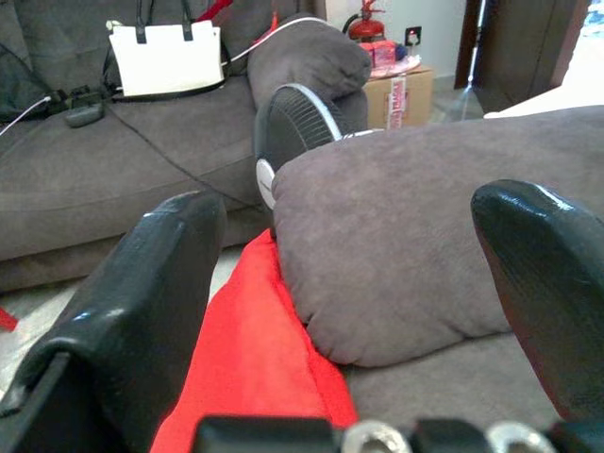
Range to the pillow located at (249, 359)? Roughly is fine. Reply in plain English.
It's roughly 37 centimetres from the lens.

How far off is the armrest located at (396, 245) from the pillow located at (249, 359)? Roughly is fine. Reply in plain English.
Close to 18 centimetres.

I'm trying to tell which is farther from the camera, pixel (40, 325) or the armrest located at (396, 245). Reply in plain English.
The farther one is pixel (40, 325).

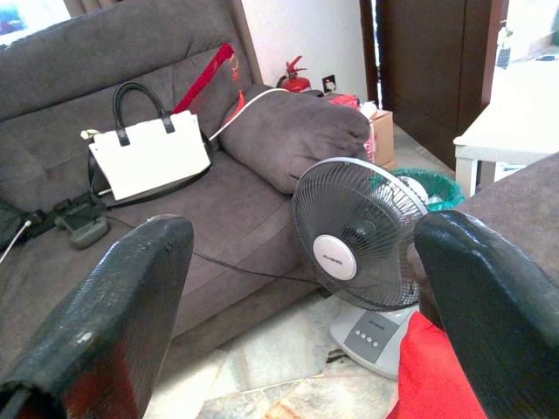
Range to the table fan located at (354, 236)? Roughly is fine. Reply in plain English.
It's roughly 67 centimetres from the lens.

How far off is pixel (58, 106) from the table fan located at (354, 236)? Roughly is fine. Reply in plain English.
Close to 96 centimetres.

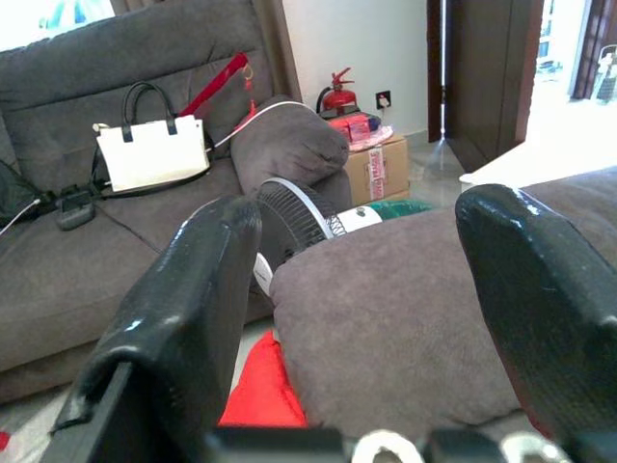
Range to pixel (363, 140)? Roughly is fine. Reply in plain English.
It's roughly 121 centimetres from the lens.

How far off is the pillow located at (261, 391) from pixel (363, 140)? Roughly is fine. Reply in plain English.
Close to 90 centimetres.

